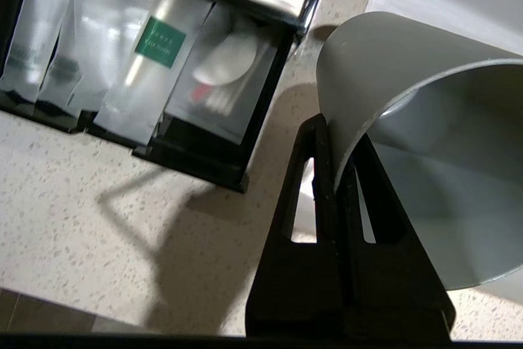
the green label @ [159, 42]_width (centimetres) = 2.7
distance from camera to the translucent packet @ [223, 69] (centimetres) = 29.4
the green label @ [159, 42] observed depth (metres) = 0.273
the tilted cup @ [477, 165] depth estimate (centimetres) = 16.4
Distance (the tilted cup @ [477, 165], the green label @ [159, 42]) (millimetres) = 227
